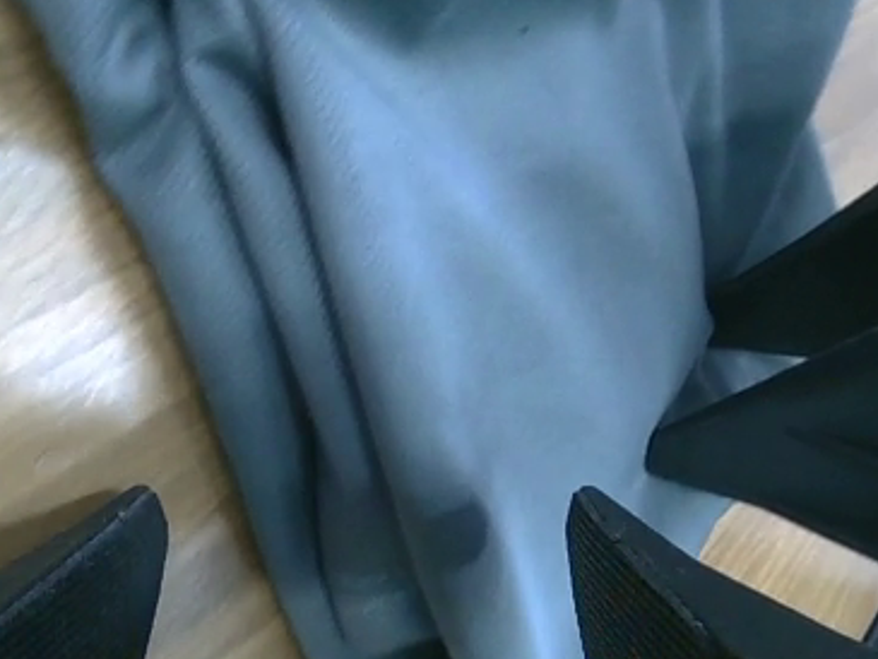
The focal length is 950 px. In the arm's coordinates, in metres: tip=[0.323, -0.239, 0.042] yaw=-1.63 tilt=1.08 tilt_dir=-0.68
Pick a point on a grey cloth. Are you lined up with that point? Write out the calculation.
Grey cloth: pixel (448, 82)
Where the gripper would land if lowered vertically: (270, 491)
Gap right in the picture ≈ 0.029 m
Gap up in the picture ≈ 0.072 m
Picture right, in the arm's axes = (cos(yaw), sin(yaw)) = (cos(-1.63), sin(-1.63)) = (-0.059, -0.998)
Picture up, in the arm's axes = (-sin(yaw), cos(yaw)) = (0.998, -0.059)
Move = gap right · picture right + gap up · picture up = 0.029 · (-0.059, -0.998) + 0.072 · (0.998, -0.059) = (0.070, -0.033) m
New position = tip + move = (0.323, -0.239) + (0.070, -0.033) = (0.393, -0.272) m
Length of the move = √(0.070² + (-0.033)²) = 0.077 m
Lined up (within 0.02 m)? 0.077 ≥ 0.02, so no
